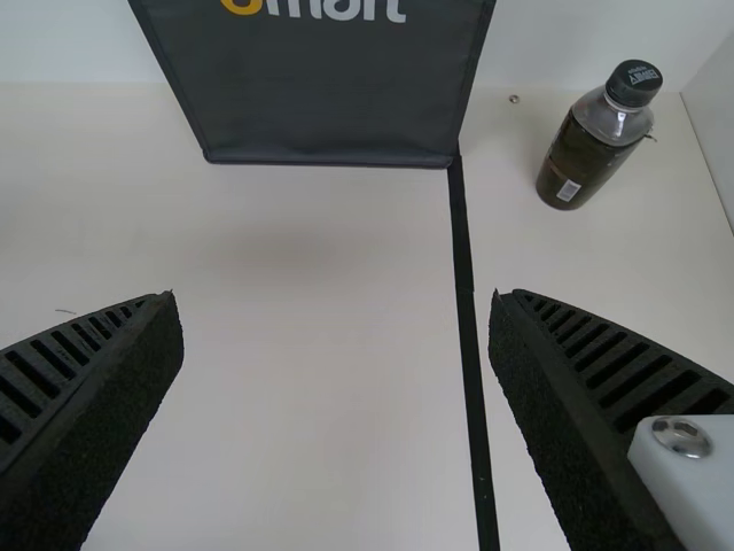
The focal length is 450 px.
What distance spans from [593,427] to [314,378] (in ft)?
1.24

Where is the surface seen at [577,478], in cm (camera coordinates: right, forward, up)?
(3.3, 7.0, -3.2)

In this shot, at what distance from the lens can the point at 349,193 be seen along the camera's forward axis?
0.52 metres

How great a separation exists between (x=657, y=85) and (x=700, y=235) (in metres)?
0.21

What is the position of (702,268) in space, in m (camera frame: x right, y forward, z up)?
(0.363, 0.484, 0.008)

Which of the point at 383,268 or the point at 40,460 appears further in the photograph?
the point at 383,268

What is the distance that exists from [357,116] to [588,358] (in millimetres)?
433

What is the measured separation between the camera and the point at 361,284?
474 millimetres

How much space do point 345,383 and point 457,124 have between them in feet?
0.96

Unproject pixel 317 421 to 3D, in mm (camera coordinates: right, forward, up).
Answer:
(-47, 413, -135)

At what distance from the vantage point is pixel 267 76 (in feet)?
1.41

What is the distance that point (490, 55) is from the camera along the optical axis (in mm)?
555

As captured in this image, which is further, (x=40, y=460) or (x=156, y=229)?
(x=156, y=229)

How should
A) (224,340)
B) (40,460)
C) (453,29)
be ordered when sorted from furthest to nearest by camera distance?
(224,340) > (453,29) > (40,460)

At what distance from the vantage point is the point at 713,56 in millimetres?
536

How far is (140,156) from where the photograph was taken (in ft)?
1.78

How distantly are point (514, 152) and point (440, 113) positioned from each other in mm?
135

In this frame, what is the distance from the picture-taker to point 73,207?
1.680 feet

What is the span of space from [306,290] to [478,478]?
240 mm

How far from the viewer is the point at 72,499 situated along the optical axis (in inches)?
2.77

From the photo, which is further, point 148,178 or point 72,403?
point 148,178

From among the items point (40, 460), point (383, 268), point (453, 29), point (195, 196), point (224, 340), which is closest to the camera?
point (40, 460)

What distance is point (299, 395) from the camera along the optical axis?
42.4 centimetres
